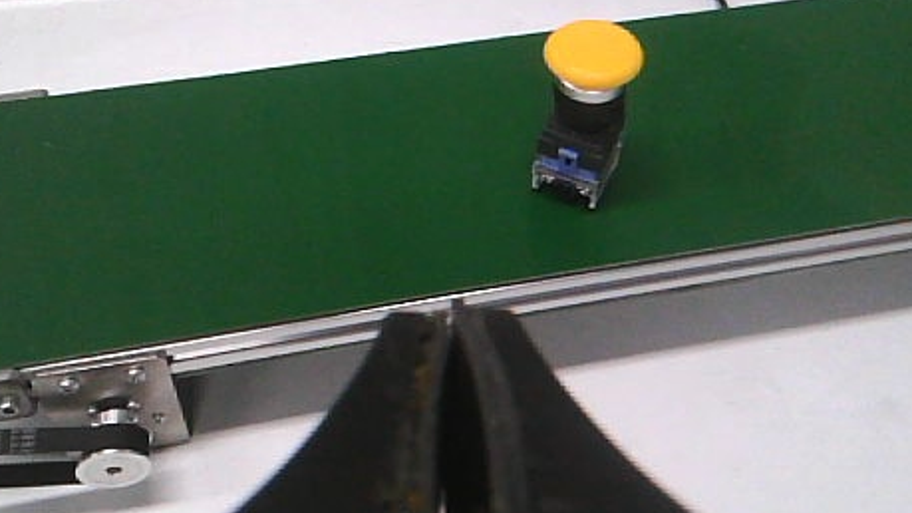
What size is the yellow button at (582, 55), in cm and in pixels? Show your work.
Physical size ~ 3.6 cm
Opposite edges: (545, 55), (642, 55)
Size in the image = 642 - 545 = 97 px
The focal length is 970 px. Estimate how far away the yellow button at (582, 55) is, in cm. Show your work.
Depth = focal length * physical size / size in the image = 970 * 3.6 / 97 = 36.0 cm
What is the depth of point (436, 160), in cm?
43.9
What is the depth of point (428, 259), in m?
0.400
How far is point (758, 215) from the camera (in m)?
0.417
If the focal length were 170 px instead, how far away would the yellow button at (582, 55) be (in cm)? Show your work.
Depth = focal length * physical size / size in the image = 170 * 3.6 / 97 = 6.3 cm
